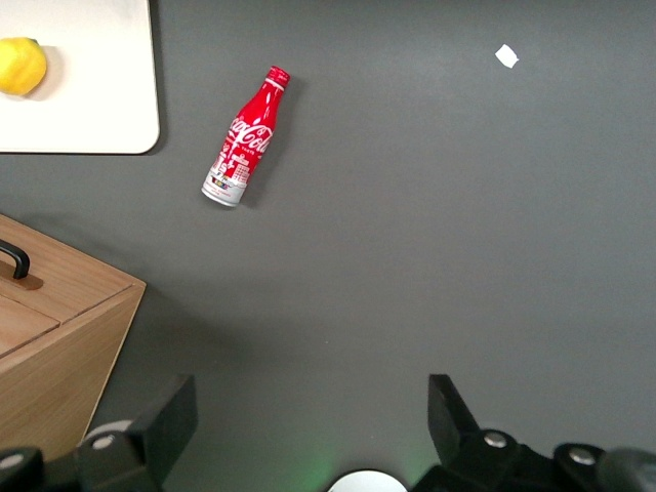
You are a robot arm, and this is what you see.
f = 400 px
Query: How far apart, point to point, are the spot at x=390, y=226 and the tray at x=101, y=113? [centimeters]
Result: 43.2 cm
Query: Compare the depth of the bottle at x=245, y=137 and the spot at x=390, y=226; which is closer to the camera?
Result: The bottle at x=245, y=137
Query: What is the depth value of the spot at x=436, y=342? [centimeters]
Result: 60.9 cm
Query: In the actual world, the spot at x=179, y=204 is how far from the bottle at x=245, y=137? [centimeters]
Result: 15.6 cm
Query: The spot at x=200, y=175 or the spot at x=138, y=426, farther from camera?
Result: The spot at x=200, y=175
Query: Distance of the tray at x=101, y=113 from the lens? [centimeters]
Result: 54.2 cm
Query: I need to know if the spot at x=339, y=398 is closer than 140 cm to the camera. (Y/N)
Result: Y
